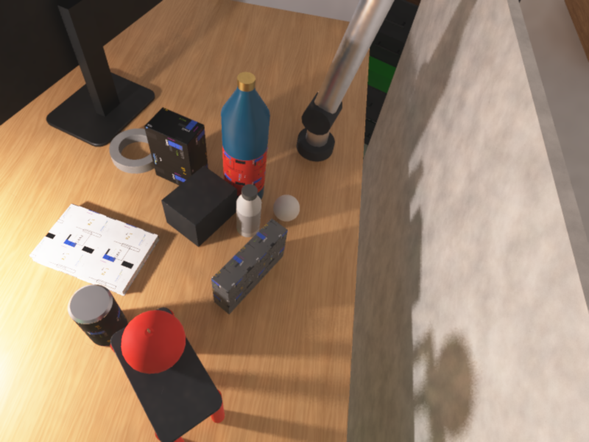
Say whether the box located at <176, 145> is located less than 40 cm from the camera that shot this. no
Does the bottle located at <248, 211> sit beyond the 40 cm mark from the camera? yes
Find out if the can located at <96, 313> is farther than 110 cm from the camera no
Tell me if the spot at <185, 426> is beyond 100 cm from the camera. no
